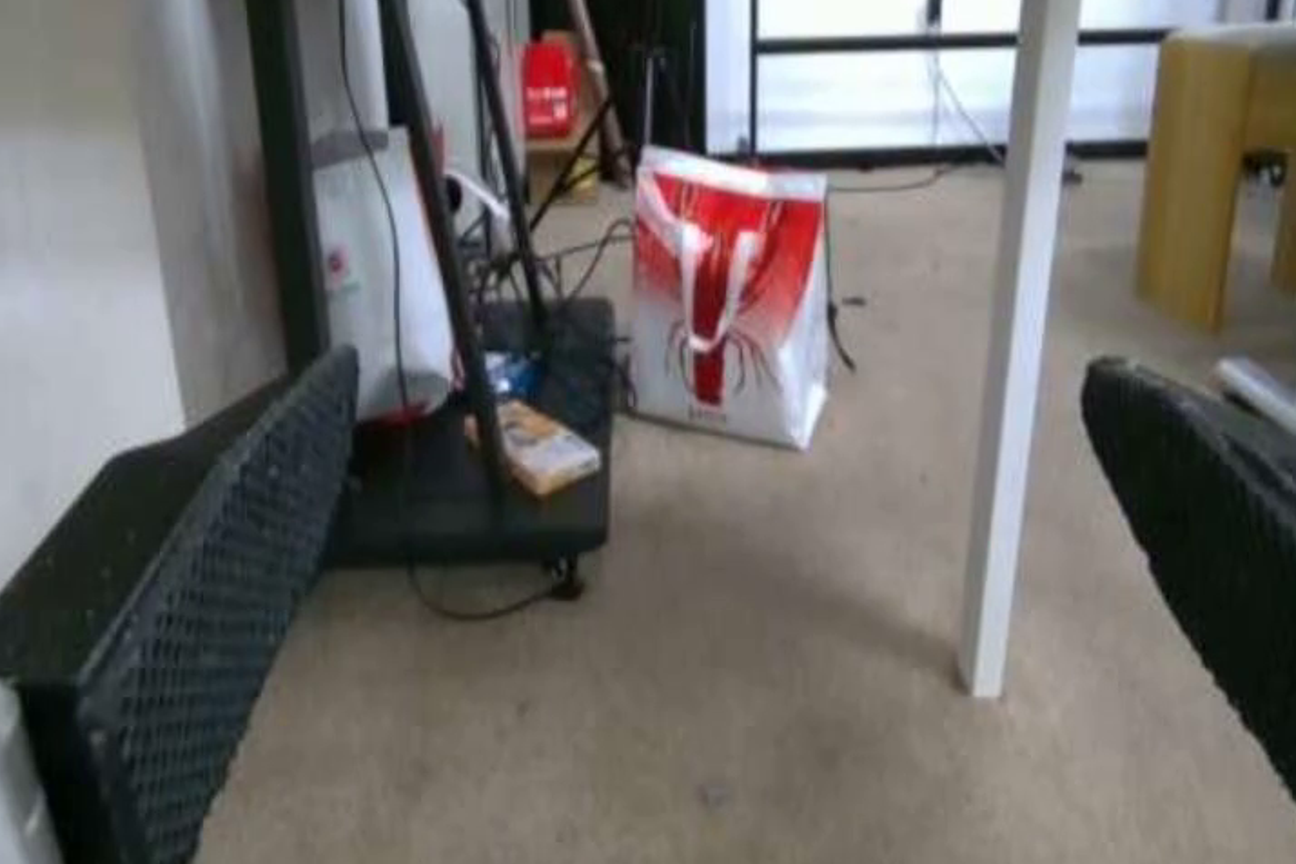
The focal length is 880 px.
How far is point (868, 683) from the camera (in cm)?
92.1
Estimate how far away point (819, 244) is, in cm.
128.4
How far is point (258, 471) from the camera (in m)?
0.088
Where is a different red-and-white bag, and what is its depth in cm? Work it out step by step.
Location: (726, 236)
Opposite edges: (634, 295), (825, 300)
Span in the image = √((825 - 634)² + (300 - 295)²) = 191 px
Physical span ≈ 29.3 cm
Depth = focal length · physical span / span in the image = 880 · 29.3 / 191 = 135.0 cm
